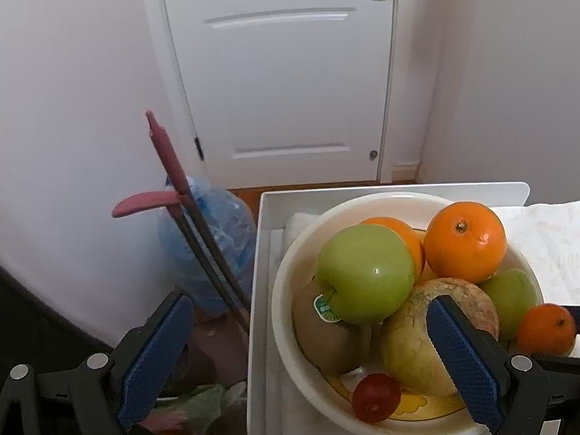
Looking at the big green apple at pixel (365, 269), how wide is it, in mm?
I'd say 51 millimeters.
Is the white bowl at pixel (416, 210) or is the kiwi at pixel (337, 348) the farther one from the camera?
The white bowl is further.
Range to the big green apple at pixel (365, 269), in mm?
Its depth is about 151 millimeters.
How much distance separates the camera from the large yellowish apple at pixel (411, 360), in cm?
Maybe 14.5 centimeters.
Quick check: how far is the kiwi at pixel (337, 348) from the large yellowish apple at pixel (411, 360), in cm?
Around 4.6 centimeters.
